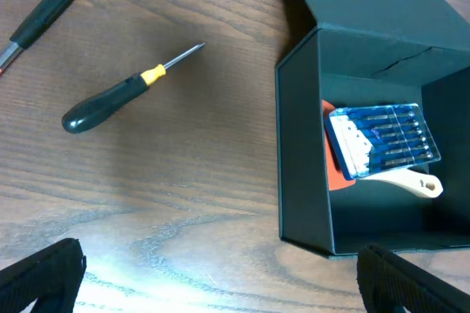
Looking from the camera, should the label 'the hammer seen at x=17, y=44 is on the left of the screwdriver seen at x=95, y=109' be rejected? Answer: no
Hauling the hammer seen at x=17, y=44 over to the screwdriver seen at x=95, y=109, which side of the hammer seen at x=17, y=44 is the trailing side, right or left? Answer: left
